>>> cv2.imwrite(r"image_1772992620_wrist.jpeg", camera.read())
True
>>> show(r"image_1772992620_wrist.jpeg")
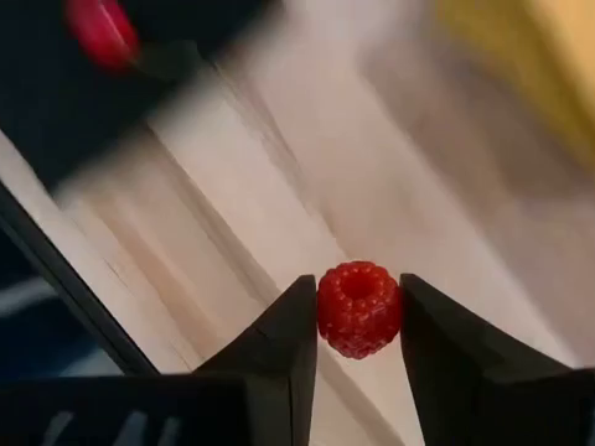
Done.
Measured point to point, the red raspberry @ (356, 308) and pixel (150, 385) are 2.5 inches apart.
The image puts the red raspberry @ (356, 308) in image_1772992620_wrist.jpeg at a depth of 3.7 inches.
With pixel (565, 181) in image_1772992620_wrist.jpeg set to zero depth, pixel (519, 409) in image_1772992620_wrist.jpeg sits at -3.8 inches.
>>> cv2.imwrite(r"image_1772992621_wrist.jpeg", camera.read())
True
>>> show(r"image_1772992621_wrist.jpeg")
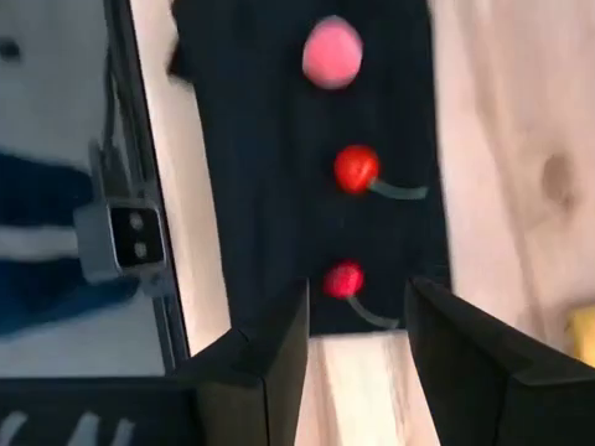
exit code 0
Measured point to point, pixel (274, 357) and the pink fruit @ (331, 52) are 8.0 inches apart.
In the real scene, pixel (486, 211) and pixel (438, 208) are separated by 1.1 inches, point to point.
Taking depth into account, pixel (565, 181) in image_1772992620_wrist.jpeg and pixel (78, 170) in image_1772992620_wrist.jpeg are 8.1 inches apart.
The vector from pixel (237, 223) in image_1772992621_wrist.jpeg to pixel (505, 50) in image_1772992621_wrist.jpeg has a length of 7.6 inches.
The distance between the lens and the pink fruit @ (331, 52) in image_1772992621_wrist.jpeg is 8.9 inches.
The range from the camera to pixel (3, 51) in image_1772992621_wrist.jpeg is 54.8 inches.
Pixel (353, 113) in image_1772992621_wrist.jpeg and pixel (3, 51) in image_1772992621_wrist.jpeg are 63.4 inches apart.
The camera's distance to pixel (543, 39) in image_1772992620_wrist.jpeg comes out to 4.7 inches.
